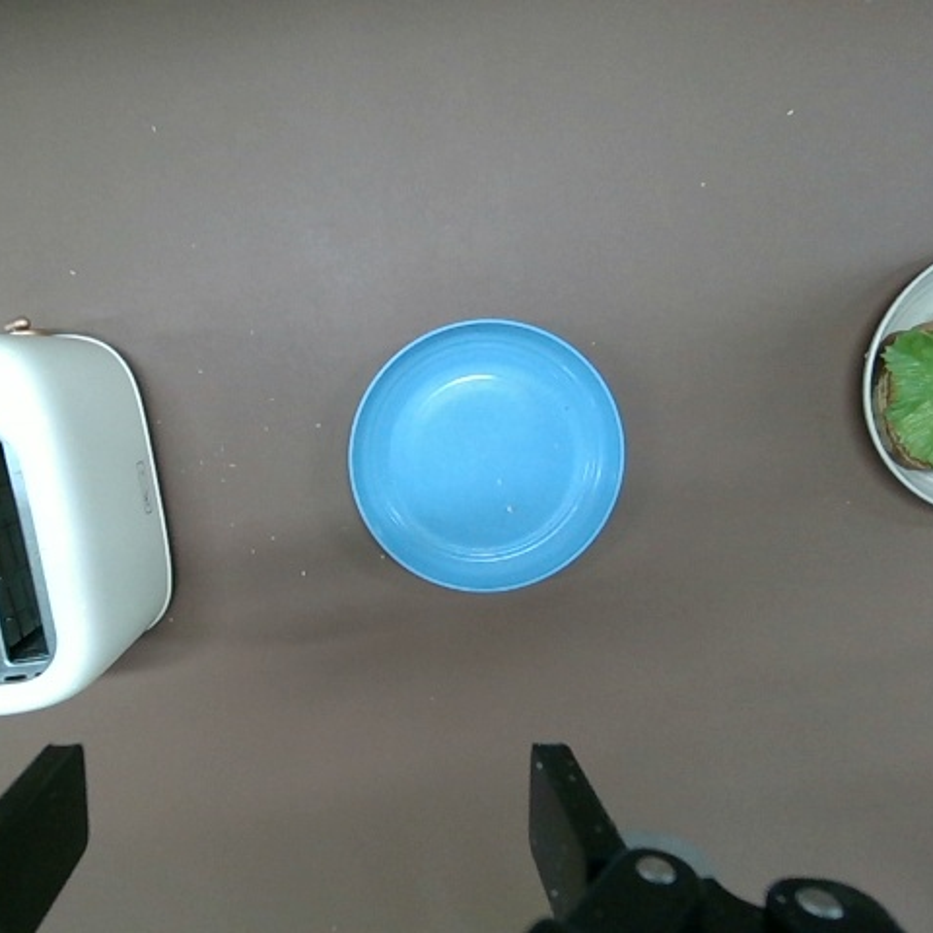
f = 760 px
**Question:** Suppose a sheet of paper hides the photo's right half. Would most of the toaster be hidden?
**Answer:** no

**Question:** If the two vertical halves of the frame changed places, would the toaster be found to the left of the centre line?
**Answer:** no

